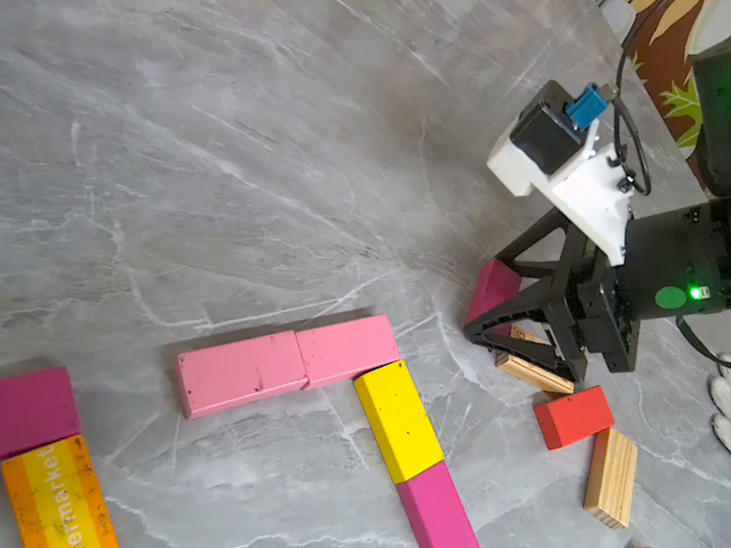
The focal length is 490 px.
Would you mind estimating how wide the yellow block near [400, 424] is, in metres?
0.032 m

What's the camera's distance to the red block near [572, 419], in metres?
0.351 m

How far from the camera would you say the yellow block near [400, 424] is, in metres?
0.283 m

